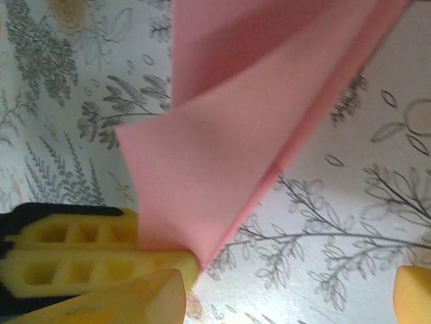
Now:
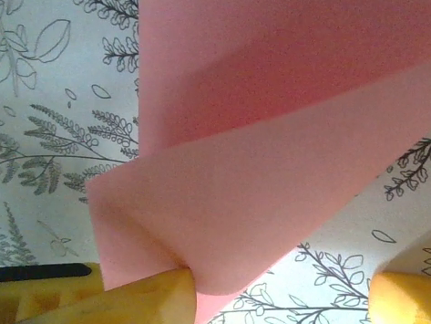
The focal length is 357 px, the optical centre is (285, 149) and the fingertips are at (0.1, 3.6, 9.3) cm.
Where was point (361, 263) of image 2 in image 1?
[320, 188]
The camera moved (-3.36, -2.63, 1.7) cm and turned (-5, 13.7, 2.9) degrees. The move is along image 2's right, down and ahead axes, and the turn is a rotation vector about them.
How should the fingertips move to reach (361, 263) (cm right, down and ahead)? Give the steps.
Match in image 1: (320, 188)
Lens distortion: small
Corrected for the turn = (320, 188) rotated by (5, -13.7, -2.9) degrees = (235, 157)
Disparity in x = 235 - 361 = -126 px
Pixels from centre = 235 - 285 = -50 px
Depth = (focal length × move right - pixels from centre × move ahead) / disparity = (357 × (-3.36) - (-50) × 1.7) / (-126) = (-1199.52 - (-85)) / (-126) = -1114.52 / (-126) = 8.8 cm
Right of the camera = (x - centre x) × depth / focal length = (361 - 285) × 8.8 / 357 = 1.9 cm
Down from the camera = (y - centre y) × depth / focal length = (263 - 149) × 8.8 / 357 = 2.8 cm
From the fingertips = (right, down, depth) - fingertips = (1.9, 2.8, 8.8) - (0.1, 3.6, 9.3) = (1.8, -0.8, -0.5) cm
Between the fingers? yes
